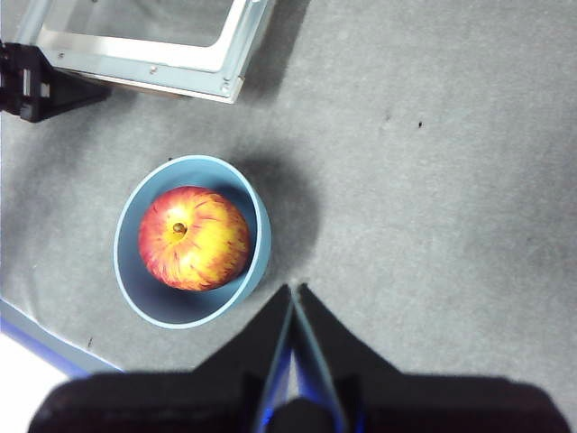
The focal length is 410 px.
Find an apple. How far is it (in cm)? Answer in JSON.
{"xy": [193, 232], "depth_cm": 27.0}
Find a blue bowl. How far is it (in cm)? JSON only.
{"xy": [167, 307], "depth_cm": 29.5}
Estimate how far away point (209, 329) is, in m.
0.326
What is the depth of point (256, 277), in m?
0.274
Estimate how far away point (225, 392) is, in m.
0.054
